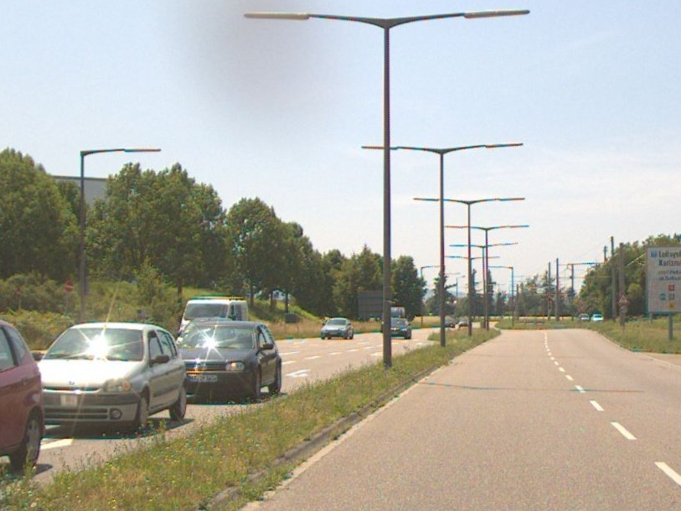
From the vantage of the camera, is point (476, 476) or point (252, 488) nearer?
point (252, 488)

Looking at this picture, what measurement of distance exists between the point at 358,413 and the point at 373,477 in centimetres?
800

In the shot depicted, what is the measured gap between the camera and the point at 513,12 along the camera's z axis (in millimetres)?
34750

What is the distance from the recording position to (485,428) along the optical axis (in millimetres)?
19430

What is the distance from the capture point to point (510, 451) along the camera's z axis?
626 inches

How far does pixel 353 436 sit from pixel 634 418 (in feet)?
18.8

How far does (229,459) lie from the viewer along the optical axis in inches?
502

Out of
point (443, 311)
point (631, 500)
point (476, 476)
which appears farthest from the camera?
point (443, 311)

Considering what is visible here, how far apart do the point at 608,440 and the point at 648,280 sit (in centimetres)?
4998

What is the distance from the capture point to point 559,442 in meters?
17.0

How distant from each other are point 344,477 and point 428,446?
359 centimetres

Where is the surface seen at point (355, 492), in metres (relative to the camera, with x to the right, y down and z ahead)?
(0.14, 2.02, 12.11)

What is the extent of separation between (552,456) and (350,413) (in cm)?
592

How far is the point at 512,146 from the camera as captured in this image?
60656mm

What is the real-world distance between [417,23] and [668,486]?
2439 centimetres

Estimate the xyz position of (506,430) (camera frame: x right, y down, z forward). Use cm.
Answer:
(234, 236, 1895)

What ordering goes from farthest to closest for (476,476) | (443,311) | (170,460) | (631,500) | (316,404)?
(443,311)
(316,404)
(476,476)
(170,460)
(631,500)

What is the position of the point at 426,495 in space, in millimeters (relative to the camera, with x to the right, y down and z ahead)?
(755, 2019, 11875)

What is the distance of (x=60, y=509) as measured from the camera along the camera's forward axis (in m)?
9.67

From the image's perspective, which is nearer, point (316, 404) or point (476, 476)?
point (476, 476)

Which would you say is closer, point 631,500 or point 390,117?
point 631,500

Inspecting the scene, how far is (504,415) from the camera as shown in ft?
72.2

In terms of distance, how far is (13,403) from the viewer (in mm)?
13599
